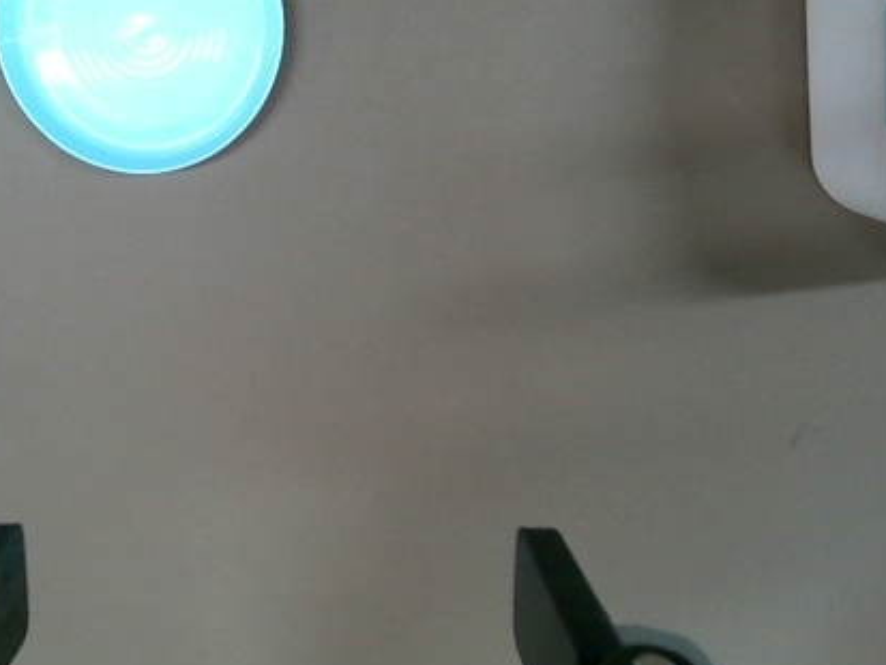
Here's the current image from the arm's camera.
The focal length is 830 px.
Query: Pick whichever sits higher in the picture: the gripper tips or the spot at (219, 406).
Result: the spot at (219, 406)
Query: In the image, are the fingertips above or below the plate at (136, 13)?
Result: below
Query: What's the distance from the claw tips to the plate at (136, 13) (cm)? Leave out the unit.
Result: 44.4
